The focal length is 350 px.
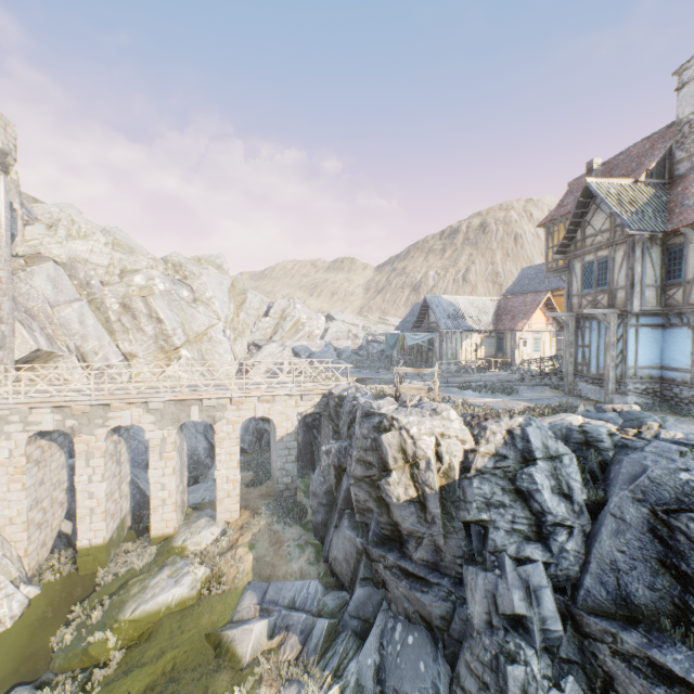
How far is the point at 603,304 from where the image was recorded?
1549 centimetres

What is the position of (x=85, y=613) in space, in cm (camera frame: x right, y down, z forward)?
(-1018, 1035, 1349)

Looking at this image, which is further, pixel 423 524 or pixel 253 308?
pixel 253 308

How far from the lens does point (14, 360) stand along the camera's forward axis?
66.4ft

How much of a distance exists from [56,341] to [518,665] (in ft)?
97.8

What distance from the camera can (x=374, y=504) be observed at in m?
12.2

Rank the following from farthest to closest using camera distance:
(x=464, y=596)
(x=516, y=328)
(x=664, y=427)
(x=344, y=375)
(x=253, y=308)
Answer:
(x=253, y=308)
(x=516, y=328)
(x=344, y=375)
(x=664, y=427)
(x=464, y=596)

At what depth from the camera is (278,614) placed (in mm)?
12078

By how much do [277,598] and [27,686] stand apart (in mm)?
7801

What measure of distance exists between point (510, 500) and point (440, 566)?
2.96 m

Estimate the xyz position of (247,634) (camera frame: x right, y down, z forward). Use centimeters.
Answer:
(-319, 925, 1115)

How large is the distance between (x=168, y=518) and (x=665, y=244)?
82.0 ft

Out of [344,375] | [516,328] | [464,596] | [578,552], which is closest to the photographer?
[578,552]

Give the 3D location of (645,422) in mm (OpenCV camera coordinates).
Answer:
(8932, 2253, 10375)

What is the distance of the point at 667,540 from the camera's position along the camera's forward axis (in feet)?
25.3

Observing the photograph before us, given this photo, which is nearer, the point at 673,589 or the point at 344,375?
the point at 673,589

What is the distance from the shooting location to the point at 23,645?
41.3ft

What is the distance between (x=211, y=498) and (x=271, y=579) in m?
8.75

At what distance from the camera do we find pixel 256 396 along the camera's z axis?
58.7ft

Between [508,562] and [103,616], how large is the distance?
46.0ft

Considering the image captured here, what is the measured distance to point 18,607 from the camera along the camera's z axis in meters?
13.7

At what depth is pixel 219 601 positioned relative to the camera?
13039 millimetres

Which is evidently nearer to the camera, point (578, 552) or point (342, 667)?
point (578, 552)
